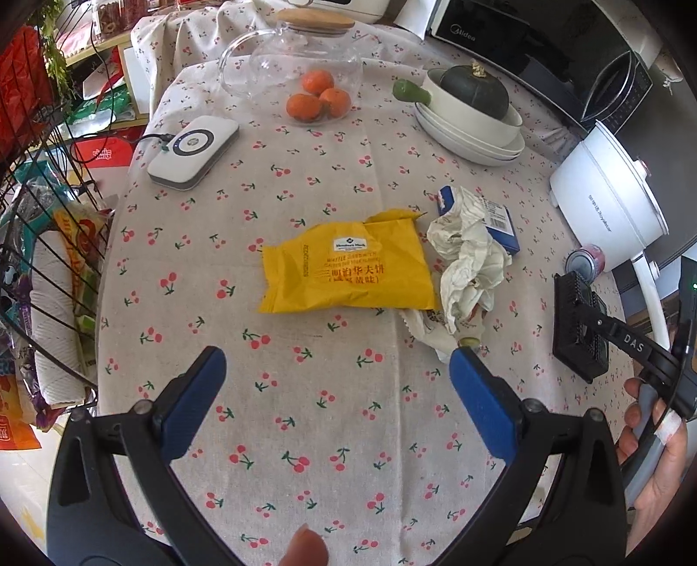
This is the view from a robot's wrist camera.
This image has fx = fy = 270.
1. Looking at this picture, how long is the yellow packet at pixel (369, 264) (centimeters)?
11 cm.
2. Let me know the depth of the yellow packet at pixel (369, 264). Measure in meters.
0.18 m.
